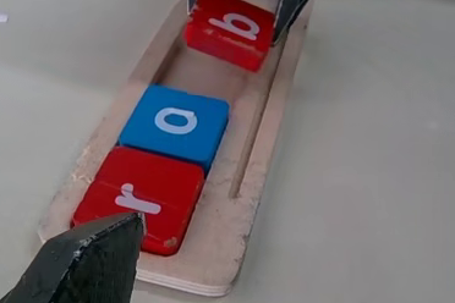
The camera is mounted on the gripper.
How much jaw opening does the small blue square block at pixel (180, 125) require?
Something like 3.2 cm.
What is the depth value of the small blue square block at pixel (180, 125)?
I'd estimate 16.3 cm.
